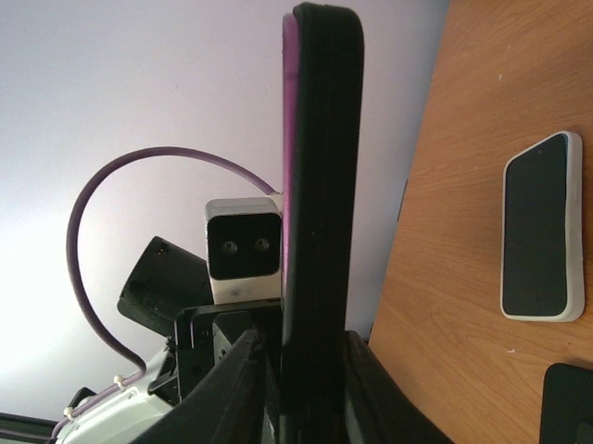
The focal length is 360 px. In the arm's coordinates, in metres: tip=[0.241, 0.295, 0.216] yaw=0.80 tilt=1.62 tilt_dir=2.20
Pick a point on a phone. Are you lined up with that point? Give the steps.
Phone: at (542, 279)
Where the gripper would land if it went straight down: right of the image
Error right in the image ≈ -0.015 m
Error up in the image ≈ 0.169 m
Image right, in the arm's axes = (cos(yaw), sin(yaw)) = (cos(0.80), sin(0.80)) = (0.697, 0.717)
Image up, in the arm's axes = (-sin(yaw), cos(yaw)) = (-0.717, 0.697)
Move = error right · image right + error up · image up = -0.015 · (0.697, 0.717) + 0.169 · (-0.717, 0.697) = (-0.132, 0.107) m
Goal = tip + move = (0.241, 0.295) + (-0.132, 0.107) = (0.109, 0.402) m
Length of the move = √((-0.132)² + 0.107²) = 0.170 m
Lined up (within 0.02 m)? 0.170 ≥ 0.02, so no
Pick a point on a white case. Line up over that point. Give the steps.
White case: at (573, 226)
Where the gripper would land if it went straight down: right of the image
Error right in the image ≈ 0.031 m (as if seen from straight overhead; perspective puts the point's pixel left of the landing spot)
Error up in the image ≈ 0.168 m
Image right, in the arm's axes = (cos(yaw), sin(yaw)) = (cos(0.80), sin(0.80)) = (0.697, 0.717)
Image up, in the arm's axes = (-sin(yaw), cos(yaw)) = (-0.717, 0.697)
Move = error right · image right + error up · image up = 0.031 · (0.697, 0.717) + 0.168 · (-0.717, 0.697) = (-0.099, 0.139) m
Goal = tip + move = (0.241, 0.295) + (-0.099, 0.139) = (0.142, 0.434) m
Length of the move = √((-0.099)² + 0.139²) = 0.171 m
Lined up before moving (within 0.02 m)? 0.171 ≥ 0.02, so no
